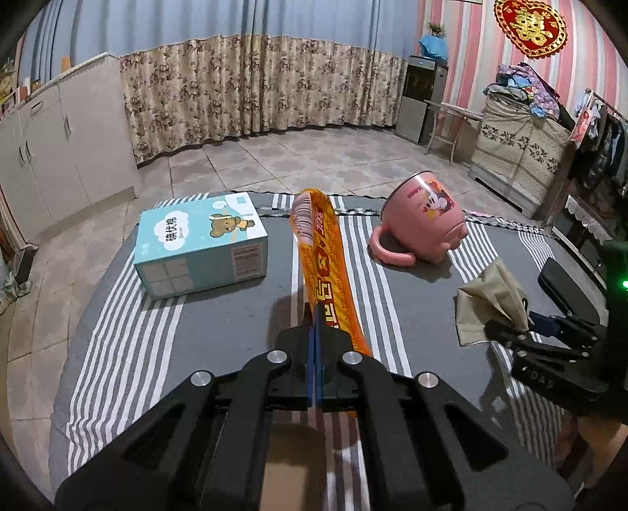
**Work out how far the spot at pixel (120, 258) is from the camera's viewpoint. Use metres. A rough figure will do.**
0.20 m

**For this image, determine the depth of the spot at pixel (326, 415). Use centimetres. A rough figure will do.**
12 cm

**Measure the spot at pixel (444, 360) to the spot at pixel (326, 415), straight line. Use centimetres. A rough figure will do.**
10 cm

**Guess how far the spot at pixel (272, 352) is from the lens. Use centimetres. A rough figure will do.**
8 cm

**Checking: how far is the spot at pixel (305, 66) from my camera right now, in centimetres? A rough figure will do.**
175 cm

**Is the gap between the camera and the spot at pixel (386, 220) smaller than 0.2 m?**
no

